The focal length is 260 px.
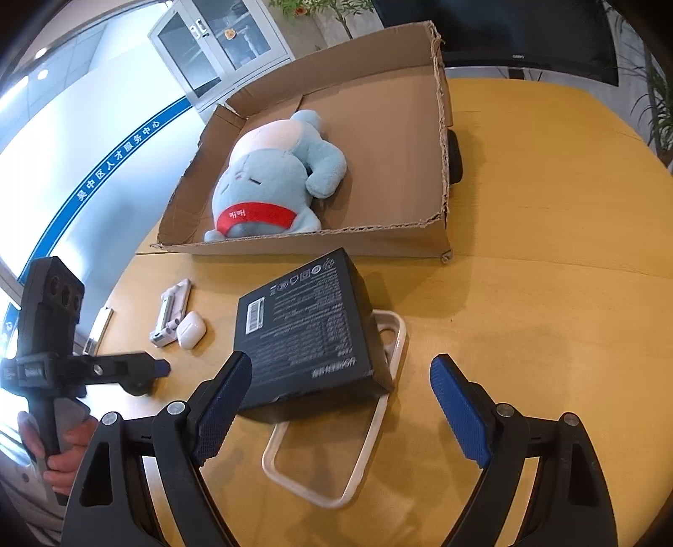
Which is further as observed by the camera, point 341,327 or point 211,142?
point 211,142

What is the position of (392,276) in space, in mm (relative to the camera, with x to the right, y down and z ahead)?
(49, 0, 225)

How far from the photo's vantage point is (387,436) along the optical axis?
14.9 cm

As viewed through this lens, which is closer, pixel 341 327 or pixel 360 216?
pixel 341 327

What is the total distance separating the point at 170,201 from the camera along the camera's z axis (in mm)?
388

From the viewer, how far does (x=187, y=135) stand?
1333mm

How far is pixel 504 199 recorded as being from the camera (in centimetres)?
22.8

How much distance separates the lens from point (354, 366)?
130mm

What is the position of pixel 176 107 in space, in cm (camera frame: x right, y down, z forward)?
(-105.7, -111.2, 118.5)

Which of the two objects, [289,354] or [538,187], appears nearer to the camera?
[289,354]

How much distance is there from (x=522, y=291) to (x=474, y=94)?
57.0 cm

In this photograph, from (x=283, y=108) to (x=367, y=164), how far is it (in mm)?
293

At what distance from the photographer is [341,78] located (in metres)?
0.37

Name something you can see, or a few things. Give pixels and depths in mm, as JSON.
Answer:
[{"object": "soft blue plush toy", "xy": [269, 185], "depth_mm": 236}, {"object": "brown cardboard box", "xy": [442, 126], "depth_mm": 160}, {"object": "counter", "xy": [547, 274], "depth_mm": 163}, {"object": "black box", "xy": [307, 333], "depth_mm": 155}]

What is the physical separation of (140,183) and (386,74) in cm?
155.3

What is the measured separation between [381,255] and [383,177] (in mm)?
93

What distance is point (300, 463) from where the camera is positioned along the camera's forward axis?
0.16 meters

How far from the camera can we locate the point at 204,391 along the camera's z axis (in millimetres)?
78
